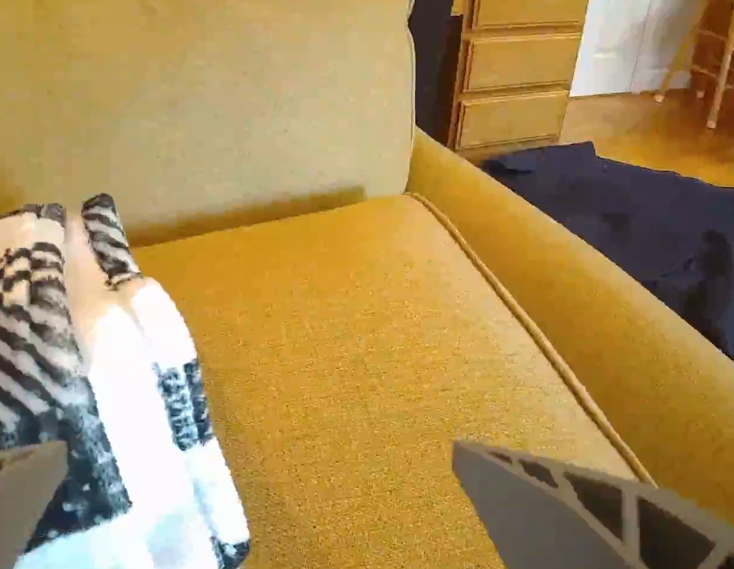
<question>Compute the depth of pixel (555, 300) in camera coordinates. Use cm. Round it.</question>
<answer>Close to 52 cm.</answer>
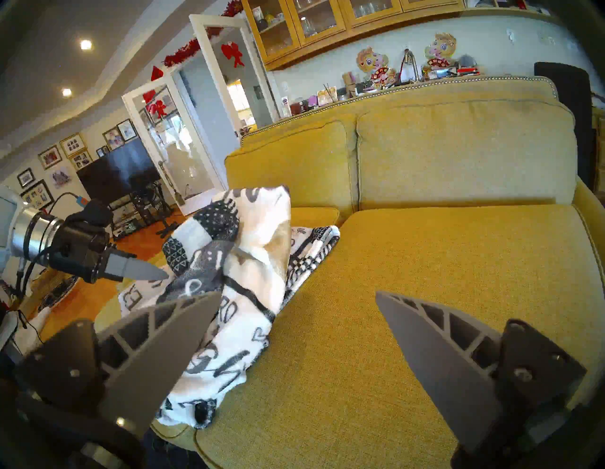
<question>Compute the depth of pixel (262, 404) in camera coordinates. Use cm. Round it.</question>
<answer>Close to 27 cm.</answer>
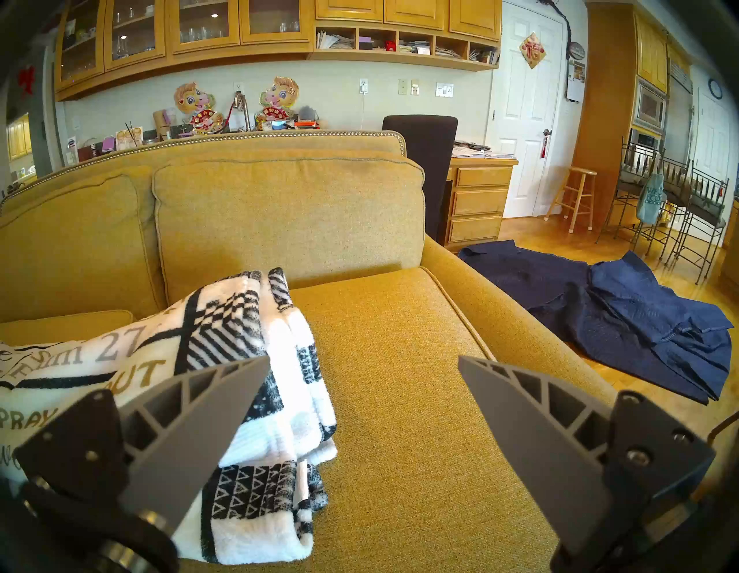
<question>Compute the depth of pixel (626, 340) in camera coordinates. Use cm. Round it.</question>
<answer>Close to 132 cm.</answer>
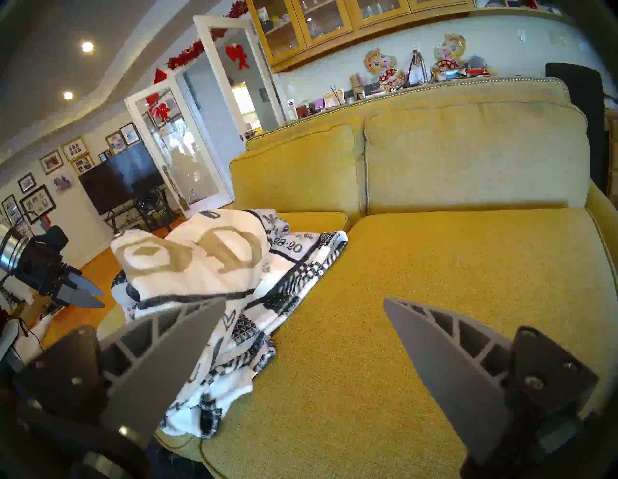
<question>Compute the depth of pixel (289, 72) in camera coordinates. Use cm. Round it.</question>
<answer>Close to 223 cm.</answer>
